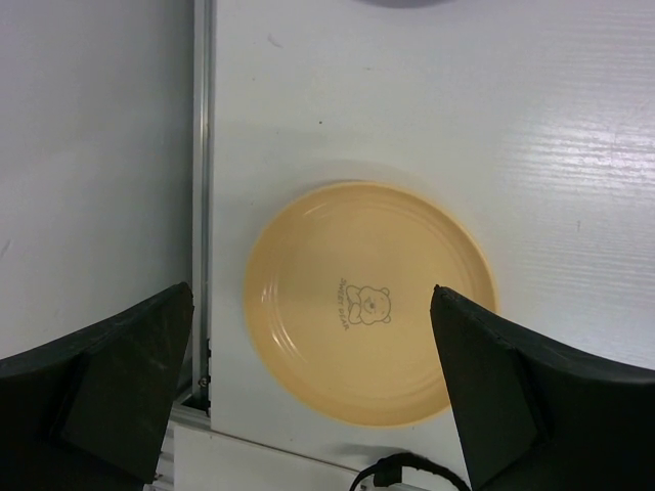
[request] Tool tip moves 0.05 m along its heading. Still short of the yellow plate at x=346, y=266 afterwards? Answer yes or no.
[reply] yes
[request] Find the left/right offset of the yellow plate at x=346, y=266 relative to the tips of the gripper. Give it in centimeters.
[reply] right 2.0 cm
